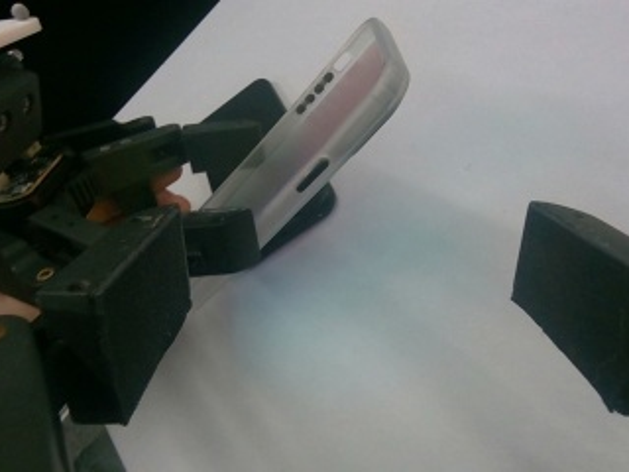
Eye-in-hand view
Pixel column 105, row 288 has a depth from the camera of 0.065 m.
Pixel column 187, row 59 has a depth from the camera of 0.466 m.
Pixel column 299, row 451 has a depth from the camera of 0.197 m.
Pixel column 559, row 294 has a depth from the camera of 0.084 m.
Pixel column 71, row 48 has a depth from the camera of 0.737 m.
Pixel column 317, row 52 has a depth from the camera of 0.352 m.
